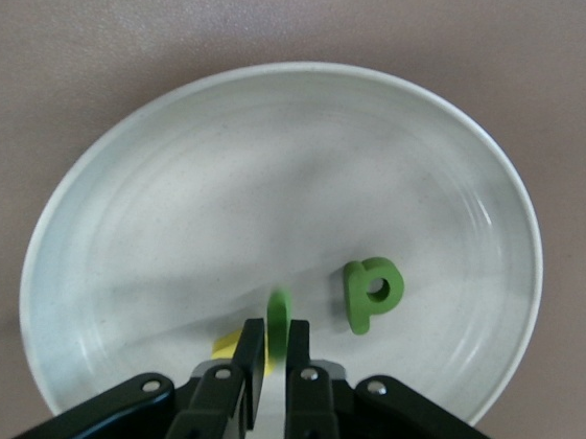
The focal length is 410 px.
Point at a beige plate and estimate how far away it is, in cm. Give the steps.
Pixel: (284, 155)
Endpoints: (34, 234), (541, 248)
Apparent size = sqrt((541 - 34)**2 + (248 - 234)**2) = 507 px
Actual size ~ 18.1 cm
Distance from the camera = focal length * actual size / apparent size = 410 * 18.1 / 507 = 14.6 cm
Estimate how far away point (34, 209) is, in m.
0.153
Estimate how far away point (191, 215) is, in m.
0.157
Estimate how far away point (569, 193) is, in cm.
17.9
